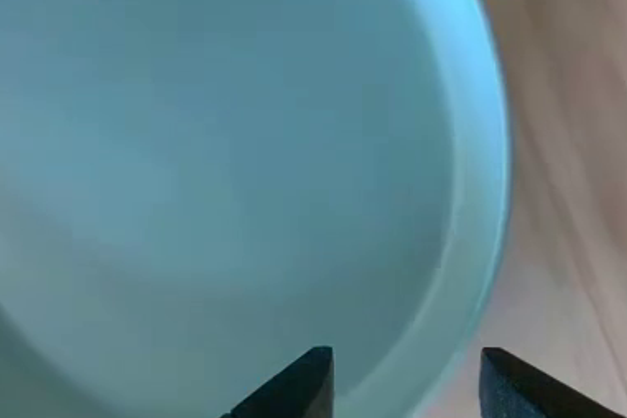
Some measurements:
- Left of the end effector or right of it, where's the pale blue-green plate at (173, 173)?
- Left
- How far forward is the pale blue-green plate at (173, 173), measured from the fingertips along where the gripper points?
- 0.048 m
